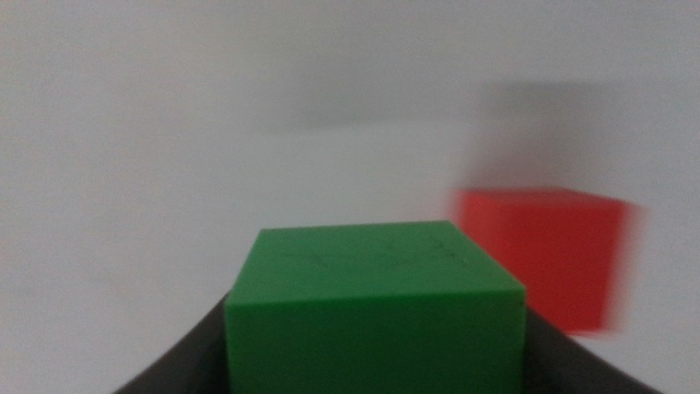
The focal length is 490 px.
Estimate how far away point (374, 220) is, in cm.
21.4
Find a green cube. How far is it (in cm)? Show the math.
Pixel: (375, 308)
Edges: (225, 307), (524, 307)
Apparent size = 524 − 225 = 299 px
True size ≈ 5.5 cm
Depth = focal length × true size / apparent size = 490 × 5.5 / 299 = 9.0 cm
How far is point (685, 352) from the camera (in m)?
0.245
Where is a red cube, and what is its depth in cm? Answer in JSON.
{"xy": [550, 231], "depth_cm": 16.4}
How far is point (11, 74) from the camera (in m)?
0.186
